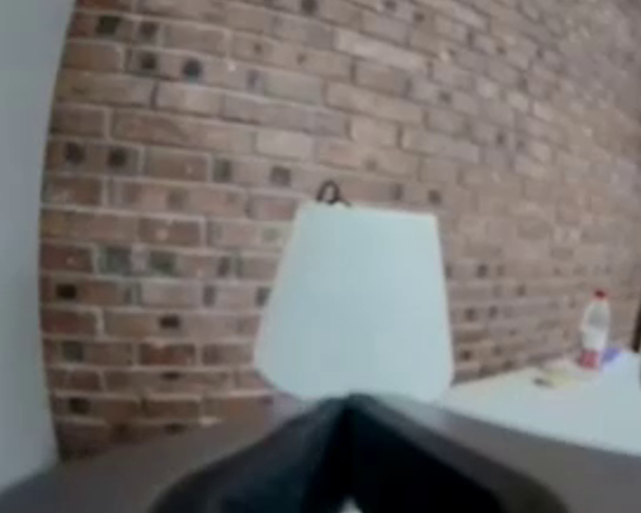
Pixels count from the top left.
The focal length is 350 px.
Operator: Determine whether point (196, 337) or point (611, 156) is closer to the camera.
Robot: point (196, 337)
Operator: Say the depth of point (547, 102). (in centimeters) No need to be exact.
Robot: 85 cm
Operator: I want the one farther from the camera, point (213, 351) or point (498, 257).
Robot: point (498, 257)
Operator: Point (481, 156) — depth? (in centimeters) No need to be exact.
Robot: 79 cm
